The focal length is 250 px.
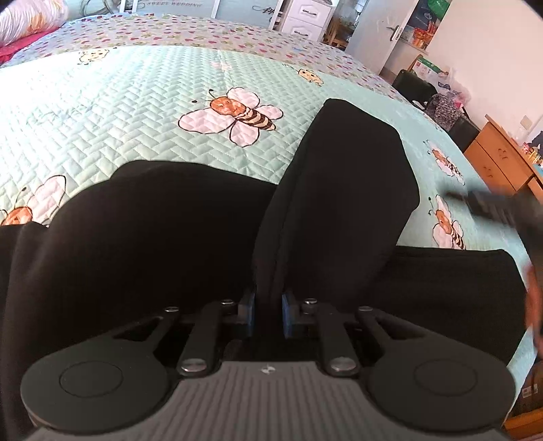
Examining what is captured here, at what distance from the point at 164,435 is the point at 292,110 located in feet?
1.46

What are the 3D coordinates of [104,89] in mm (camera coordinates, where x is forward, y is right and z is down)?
(299, -268, -230)

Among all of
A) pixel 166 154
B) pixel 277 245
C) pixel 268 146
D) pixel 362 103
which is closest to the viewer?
pixel 277 245

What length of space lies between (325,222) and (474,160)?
57.86 inches

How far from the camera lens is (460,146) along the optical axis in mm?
1077

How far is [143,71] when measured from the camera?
0.36m

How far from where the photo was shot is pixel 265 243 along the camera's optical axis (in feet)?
0.56

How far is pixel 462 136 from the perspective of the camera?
3.391 feet

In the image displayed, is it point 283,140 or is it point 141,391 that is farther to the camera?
point 283,140

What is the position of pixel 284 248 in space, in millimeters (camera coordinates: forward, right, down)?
(172, 11, 13)

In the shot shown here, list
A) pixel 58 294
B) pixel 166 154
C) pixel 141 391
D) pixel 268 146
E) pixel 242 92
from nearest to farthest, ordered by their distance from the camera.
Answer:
pixel 141 391
pixel 58 294
pixel 166 154
pixel 268 146
pixel 242 92

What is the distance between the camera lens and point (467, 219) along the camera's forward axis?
393 mm

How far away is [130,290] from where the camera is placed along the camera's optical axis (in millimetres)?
129

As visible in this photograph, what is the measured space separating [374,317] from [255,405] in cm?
5.6

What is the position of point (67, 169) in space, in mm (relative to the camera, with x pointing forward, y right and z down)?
(197, -210, -64)

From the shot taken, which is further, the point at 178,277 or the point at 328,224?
the point at 328,224

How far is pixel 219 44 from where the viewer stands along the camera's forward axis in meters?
0.61

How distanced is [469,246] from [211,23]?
4.068ft

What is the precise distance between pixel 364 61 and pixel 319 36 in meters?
0.75

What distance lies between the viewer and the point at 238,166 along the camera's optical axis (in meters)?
0.27

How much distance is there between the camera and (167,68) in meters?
0.39

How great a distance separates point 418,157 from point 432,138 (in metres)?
0.27
